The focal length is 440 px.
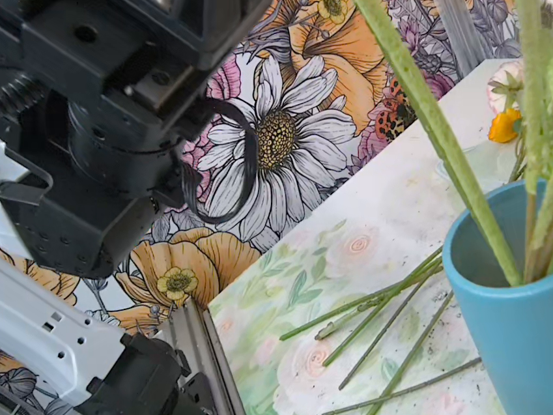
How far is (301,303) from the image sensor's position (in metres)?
0.62

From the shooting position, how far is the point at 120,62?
15.9 cm

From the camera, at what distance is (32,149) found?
0.27 metres

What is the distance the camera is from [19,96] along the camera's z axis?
0.22m

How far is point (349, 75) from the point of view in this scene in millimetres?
825

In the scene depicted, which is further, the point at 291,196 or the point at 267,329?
the point at 291,196

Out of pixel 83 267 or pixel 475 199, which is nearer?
pixel 475 199

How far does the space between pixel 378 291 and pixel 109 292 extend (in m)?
0.48

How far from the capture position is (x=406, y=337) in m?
0.46

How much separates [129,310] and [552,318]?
2.488 ft

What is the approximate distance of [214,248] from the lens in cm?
83.2

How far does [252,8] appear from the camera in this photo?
0.551 feet

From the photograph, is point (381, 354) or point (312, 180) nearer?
point (381, 354)

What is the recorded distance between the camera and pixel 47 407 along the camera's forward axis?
0.82 m

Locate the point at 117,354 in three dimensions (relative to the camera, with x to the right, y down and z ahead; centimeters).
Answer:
(-14.7, 13.3, 47.2)

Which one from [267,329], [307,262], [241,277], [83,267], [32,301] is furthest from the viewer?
[241,277]

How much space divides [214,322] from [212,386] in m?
0.12

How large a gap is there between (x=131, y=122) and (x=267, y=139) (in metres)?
0.66

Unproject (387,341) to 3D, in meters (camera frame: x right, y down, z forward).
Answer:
(0.125, 0.138, 0.470)

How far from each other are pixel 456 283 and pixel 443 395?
0.25 meters

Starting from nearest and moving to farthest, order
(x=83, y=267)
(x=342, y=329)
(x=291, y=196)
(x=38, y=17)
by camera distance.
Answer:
(x=38, y=17) → (x=83, y=267) → (x=342, y=329) → (x=291, y=196)

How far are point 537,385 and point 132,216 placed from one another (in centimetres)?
22.7

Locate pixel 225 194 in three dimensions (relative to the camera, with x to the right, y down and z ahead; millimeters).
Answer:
(-80, -21, 814)
